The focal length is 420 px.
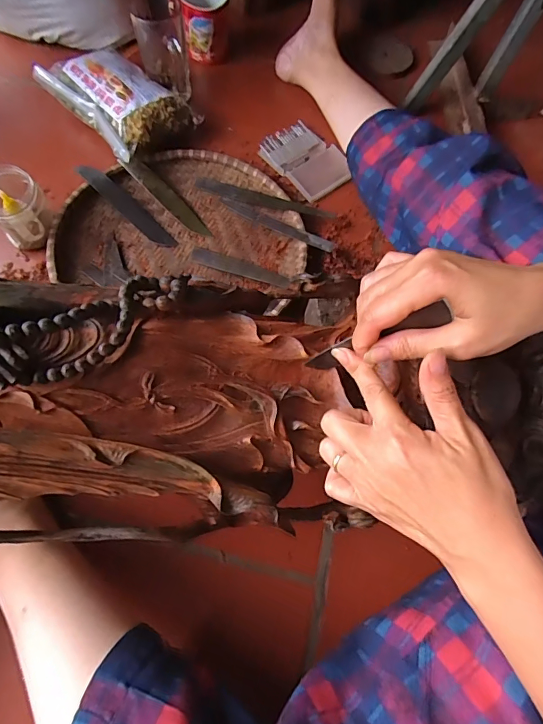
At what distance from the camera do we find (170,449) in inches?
11.76

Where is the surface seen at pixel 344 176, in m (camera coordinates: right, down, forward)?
(0.116, -0.293, 0.671)

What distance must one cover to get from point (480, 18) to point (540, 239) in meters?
0.376

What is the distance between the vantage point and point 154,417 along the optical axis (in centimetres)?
29.3

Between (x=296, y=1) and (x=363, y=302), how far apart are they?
82.2cm

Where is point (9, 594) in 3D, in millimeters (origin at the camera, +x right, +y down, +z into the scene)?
(-226, 201, 366)

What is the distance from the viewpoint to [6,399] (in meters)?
0.268

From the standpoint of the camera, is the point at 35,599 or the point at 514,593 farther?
the point at 35,599

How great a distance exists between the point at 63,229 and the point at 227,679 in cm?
58.6

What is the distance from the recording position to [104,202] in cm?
62.1

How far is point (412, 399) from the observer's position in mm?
313

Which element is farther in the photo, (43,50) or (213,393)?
(43,50)

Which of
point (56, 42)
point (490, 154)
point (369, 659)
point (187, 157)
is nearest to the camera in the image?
point (369, 659)

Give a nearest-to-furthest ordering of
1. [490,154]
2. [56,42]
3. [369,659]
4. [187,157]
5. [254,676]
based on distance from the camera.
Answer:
[369,659]
[254,676]
[490,154]
[187,157]
[56,42]

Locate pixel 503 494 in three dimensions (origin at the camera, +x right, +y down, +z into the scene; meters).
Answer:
(0.133, 0.076, 0.244)

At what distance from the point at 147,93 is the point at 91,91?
91 millimetres

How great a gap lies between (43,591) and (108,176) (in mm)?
542

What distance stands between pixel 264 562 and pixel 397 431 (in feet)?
0.951

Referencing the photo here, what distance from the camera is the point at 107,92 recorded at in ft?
2.068

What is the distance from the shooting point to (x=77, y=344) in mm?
291

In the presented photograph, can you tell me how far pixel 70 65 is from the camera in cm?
64.8

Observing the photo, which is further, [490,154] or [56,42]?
[56,42]

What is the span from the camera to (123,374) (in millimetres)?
292
